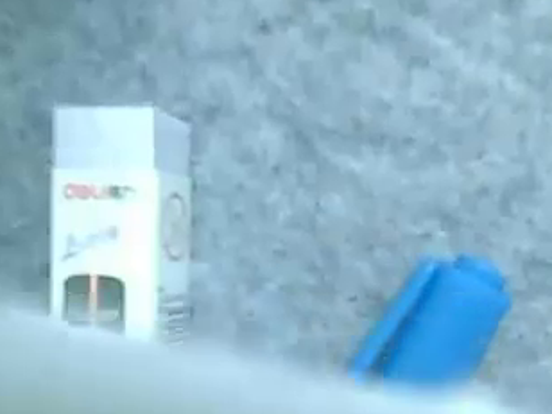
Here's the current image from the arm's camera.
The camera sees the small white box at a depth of 111 mm.
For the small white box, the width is 20 mm.
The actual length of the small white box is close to 31 mm.
